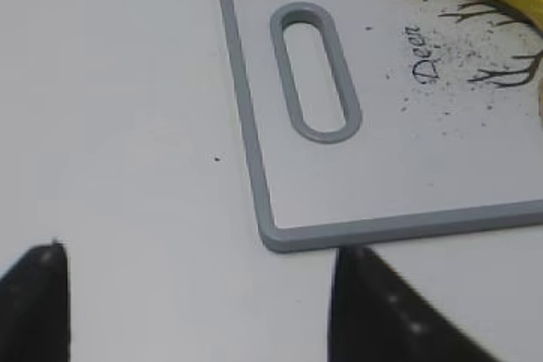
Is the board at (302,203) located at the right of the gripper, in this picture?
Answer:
Yes.
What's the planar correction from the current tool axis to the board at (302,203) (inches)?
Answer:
Right by 2.2 inches, down by 4.3 inches.
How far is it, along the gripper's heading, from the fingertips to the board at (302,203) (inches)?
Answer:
9.4 inches.
